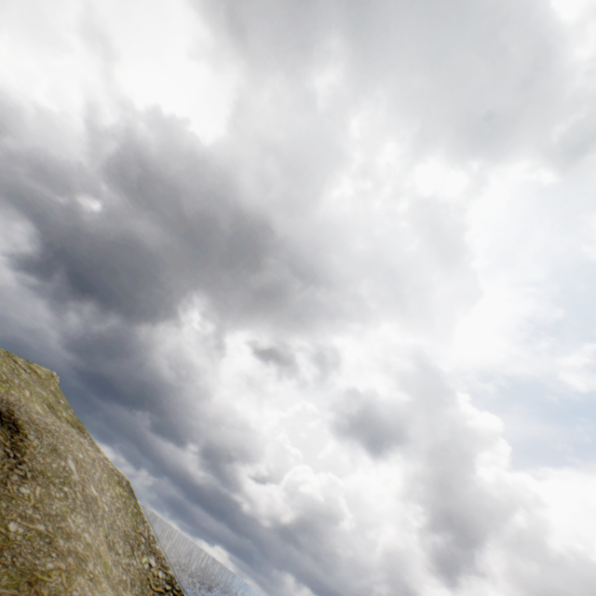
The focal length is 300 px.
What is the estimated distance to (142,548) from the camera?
36719 mm

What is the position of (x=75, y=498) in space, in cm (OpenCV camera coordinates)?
(-2004, 1811, 2689)

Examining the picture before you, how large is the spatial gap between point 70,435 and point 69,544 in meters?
16.5

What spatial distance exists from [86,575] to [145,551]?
66.8 ft

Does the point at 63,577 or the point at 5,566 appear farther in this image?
the point at 63,577

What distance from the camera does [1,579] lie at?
16094 millimetres

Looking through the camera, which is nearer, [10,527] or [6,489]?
[10,527]

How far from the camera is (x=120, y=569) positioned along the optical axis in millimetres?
30203

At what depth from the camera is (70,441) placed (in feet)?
110

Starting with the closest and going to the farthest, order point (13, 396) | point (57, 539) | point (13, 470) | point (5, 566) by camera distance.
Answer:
1. point (5, 566)
2. point (57, 539)
3. point (13, 470)
4. point (13, 396)

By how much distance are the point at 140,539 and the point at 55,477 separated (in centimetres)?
1817

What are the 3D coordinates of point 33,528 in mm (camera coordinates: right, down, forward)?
(-17920, 15590, 20156)

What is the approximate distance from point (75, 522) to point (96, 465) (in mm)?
15940

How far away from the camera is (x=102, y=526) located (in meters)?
29.8

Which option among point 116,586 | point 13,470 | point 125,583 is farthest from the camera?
point 125,583

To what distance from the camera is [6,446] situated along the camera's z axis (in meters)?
24.9

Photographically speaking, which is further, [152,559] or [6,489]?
[152,559]

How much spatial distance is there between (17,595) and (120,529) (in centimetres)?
2191

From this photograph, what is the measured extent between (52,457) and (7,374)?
16680 millimetres

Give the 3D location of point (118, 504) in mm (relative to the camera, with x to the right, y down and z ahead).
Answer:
(-22765, 26195, 37844)

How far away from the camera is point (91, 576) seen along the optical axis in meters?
21.2

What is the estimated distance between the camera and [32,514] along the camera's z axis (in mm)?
21031

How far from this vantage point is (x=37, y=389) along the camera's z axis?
4625cm
